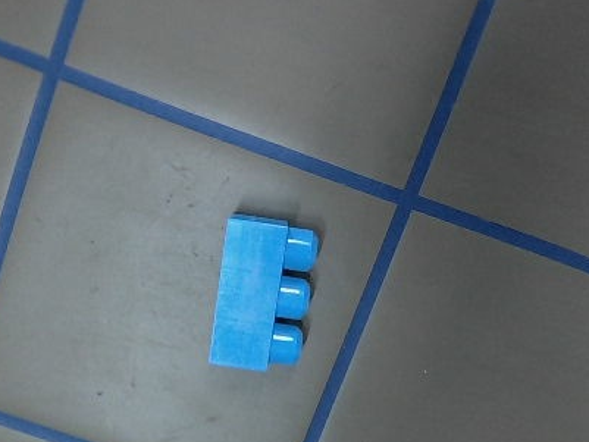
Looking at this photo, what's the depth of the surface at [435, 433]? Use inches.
18.4
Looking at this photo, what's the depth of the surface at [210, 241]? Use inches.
17.8
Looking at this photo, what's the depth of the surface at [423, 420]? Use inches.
18.4
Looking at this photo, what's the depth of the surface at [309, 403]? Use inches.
18.3
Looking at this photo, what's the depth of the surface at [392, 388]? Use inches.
18.2
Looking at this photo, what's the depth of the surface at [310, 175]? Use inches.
17.6
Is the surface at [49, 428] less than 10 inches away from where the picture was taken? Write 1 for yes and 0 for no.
0
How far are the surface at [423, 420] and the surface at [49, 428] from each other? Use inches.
10.3
